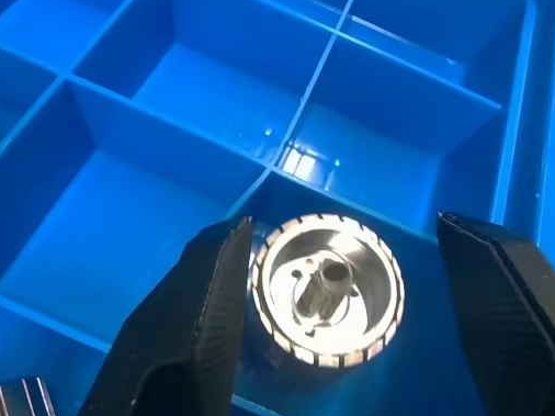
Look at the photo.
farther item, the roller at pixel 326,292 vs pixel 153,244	pixel 153,244
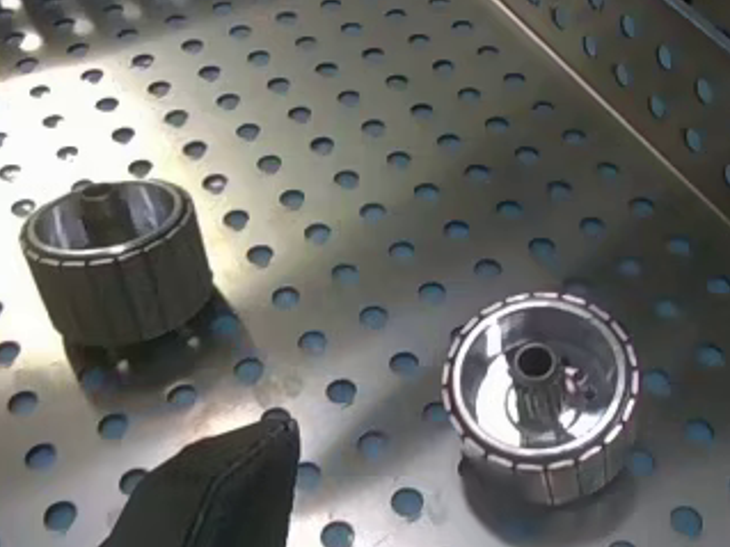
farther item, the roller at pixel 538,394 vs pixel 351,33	pixel 351,33
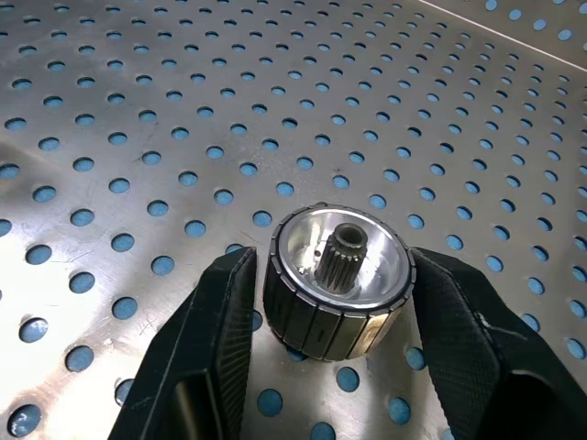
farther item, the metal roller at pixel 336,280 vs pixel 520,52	pixel 520,52
